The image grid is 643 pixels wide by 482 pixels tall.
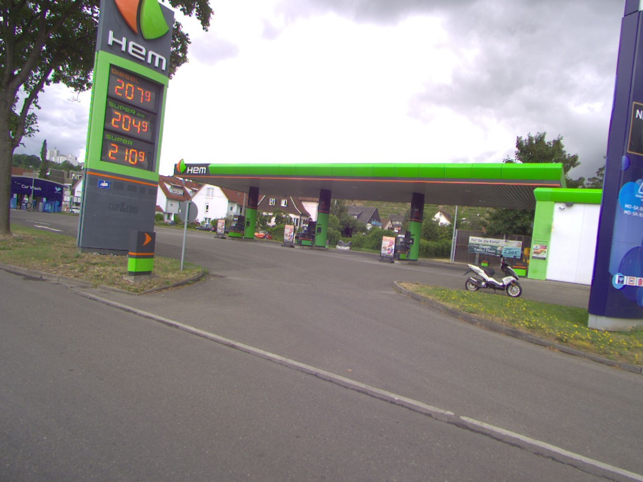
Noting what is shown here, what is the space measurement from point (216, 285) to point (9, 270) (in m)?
4.72

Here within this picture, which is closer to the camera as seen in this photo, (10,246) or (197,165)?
(10,246)

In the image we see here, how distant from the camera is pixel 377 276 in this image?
49.4 feet

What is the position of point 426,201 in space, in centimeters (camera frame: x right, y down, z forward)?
(789, -284, 2961)

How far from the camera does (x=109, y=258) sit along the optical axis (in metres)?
11.2

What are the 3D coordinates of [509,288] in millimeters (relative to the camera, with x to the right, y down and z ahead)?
(6085, 1498, 12550)

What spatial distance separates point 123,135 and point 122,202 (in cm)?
191

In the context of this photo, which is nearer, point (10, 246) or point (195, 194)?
point (10, 246)

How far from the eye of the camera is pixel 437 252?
6884 cm

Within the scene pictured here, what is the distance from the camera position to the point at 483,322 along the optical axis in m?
8.28

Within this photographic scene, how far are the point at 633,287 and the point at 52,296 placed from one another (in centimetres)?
1135

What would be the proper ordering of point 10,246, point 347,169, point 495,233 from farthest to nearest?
point 495,233, point 347,169, point 10,246

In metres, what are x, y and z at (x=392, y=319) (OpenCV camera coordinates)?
(1.48, 1.58, 8.15)

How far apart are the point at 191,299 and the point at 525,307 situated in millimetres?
7746

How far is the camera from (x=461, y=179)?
66.7 feet

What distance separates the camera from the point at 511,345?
7.03m

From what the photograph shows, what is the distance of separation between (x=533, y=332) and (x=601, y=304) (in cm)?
165

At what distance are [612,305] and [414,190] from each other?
17.8m

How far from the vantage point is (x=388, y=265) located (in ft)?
69.8

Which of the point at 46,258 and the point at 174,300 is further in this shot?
the point at 46,258

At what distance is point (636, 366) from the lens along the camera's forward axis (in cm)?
617

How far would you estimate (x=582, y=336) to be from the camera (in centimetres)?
731

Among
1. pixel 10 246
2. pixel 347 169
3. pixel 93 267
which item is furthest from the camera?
pixel 347 169
